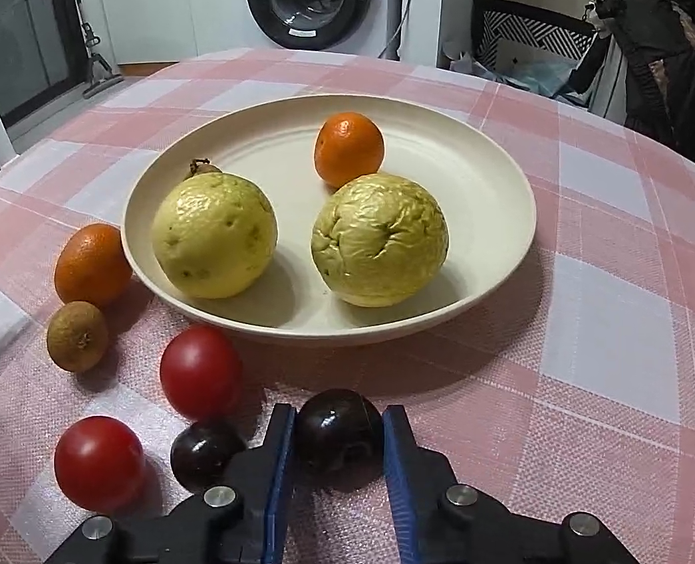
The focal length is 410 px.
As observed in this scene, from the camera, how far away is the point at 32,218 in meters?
0.228

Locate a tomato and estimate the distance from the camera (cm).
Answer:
(100, 462), 9.3 cm

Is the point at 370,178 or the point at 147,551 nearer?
the point at 147,551

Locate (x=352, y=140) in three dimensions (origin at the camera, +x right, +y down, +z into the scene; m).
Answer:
(0.003, -0.069, 0.191)

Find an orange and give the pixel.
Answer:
(92,265)

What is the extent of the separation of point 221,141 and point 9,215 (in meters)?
0.188

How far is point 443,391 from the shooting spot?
0.453ft

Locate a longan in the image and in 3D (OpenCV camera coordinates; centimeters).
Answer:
(77, 336), at (-10.2, 1.8, 12.9)

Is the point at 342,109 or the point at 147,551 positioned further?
the point at 342,109

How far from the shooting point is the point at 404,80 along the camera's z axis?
0.364 m

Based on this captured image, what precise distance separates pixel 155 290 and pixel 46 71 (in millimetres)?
2595

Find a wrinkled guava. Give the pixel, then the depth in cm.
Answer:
(380, 240), 13.0 cm

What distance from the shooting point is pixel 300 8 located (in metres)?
1.283

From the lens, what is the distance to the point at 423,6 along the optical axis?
1.059 m

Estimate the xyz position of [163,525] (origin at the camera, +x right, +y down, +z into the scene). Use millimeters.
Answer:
(-39, 50, 68)

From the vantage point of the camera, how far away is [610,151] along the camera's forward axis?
28.2cm

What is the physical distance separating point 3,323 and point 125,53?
2.549m

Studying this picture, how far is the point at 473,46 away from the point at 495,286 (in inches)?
67.70

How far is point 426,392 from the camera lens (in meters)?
0.138

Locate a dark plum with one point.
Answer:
(338,429)

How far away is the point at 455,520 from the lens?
7.1cm

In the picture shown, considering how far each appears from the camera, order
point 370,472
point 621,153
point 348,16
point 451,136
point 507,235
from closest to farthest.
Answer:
point 370,472
point 507,235
point 451,136
point 621,153
point 348,16

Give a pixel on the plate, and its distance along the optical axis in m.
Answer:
[492,179], 0.204 m
